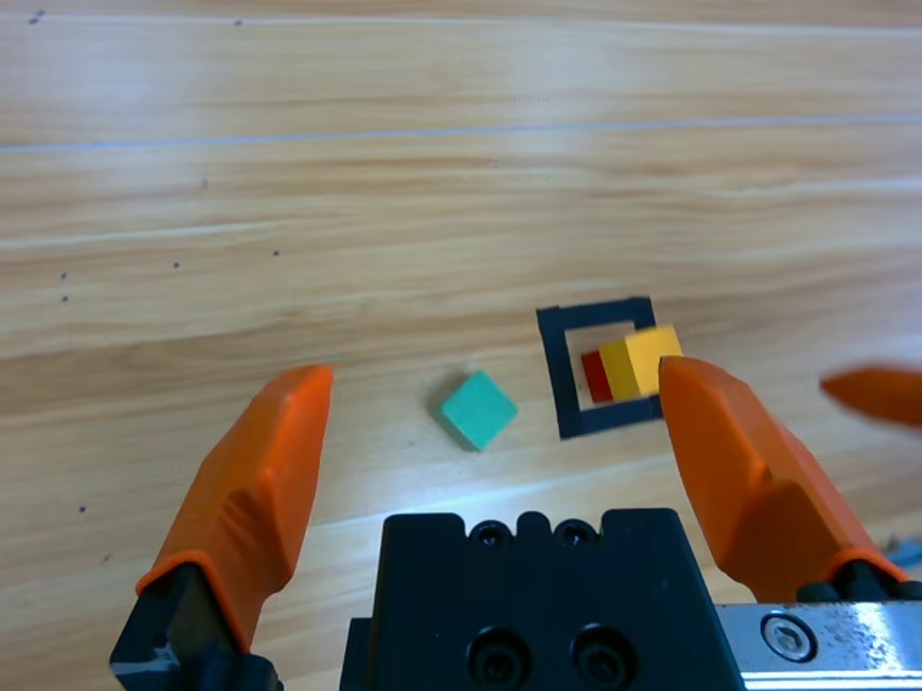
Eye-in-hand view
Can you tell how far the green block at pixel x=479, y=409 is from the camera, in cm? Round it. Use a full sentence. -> The camera sees the green block at pixel x=479, y=409 at a depth of 38 centimetres.
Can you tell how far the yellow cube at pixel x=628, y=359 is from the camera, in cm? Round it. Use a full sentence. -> The camera sees the yellow cube at pixel x=628, y=359 at a depth of 37 centimetres.
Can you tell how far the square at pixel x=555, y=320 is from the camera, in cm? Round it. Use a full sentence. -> The camera sees the square at pixel x=555, y=320 at a depth of 45 centimetres.
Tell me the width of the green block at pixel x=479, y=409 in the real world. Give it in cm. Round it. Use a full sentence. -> Measured across, the green block at pixel x=479, y=409 comes to 4 centimetres.
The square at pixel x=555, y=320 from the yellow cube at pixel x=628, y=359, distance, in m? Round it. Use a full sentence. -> Measured in 3D, the distance from the square at pixel x=555, y=320 to the yellow cube at pixel x=628, y=359 is 0.09 metres.
